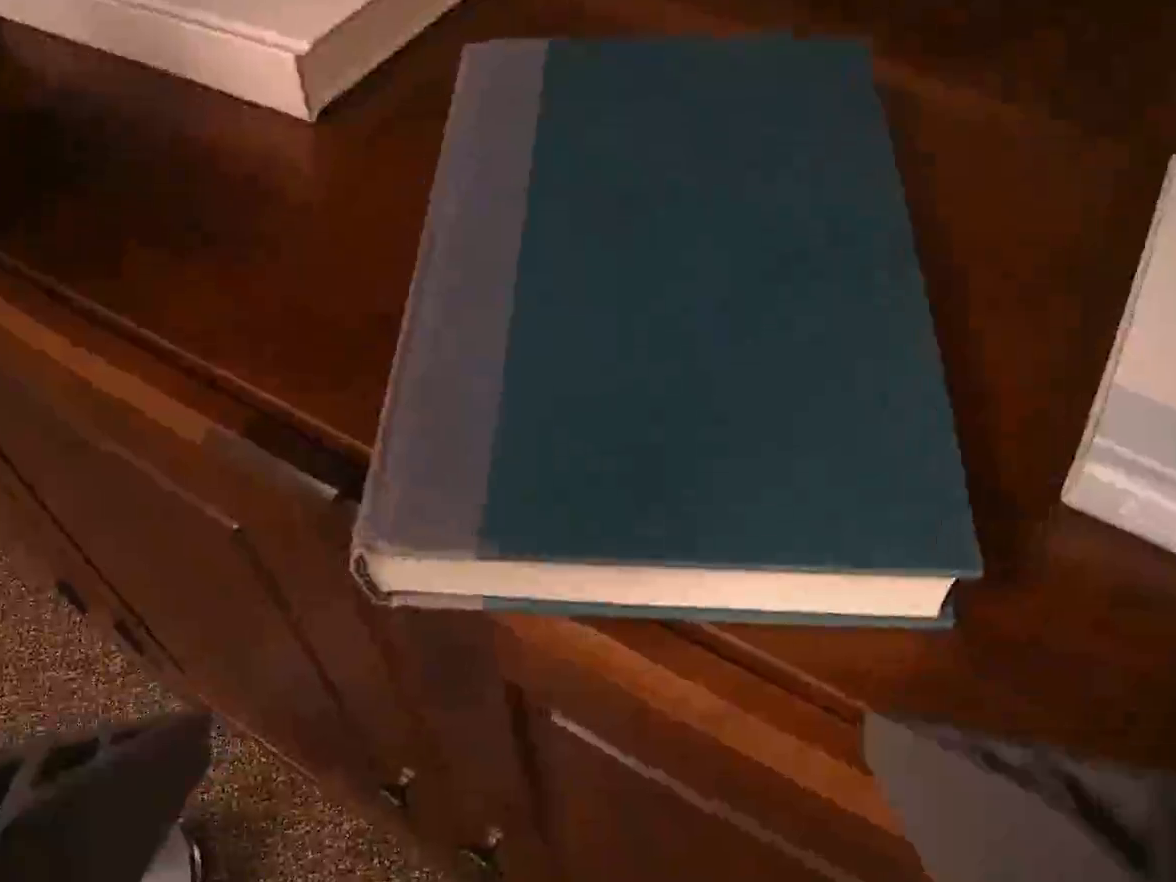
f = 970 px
width across the blue book seen at (664, 399) - 15.8 centimetres
